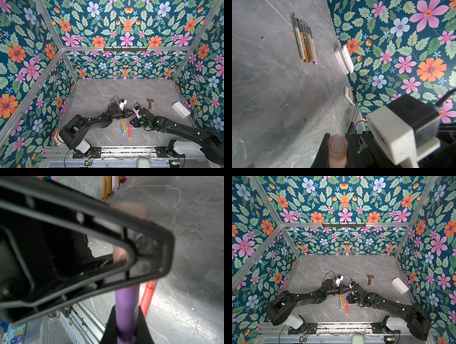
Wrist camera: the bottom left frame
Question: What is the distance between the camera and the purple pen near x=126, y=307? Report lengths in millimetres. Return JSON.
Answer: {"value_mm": 56}

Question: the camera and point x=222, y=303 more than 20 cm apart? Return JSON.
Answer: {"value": false}

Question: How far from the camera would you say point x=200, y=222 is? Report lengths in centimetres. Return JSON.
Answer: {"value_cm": 12.6}

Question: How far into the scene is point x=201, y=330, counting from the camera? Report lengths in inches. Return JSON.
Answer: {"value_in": 4.9}

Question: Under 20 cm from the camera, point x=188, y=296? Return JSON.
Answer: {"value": true}

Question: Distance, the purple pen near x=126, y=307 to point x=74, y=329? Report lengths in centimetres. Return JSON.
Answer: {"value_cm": 34.8}

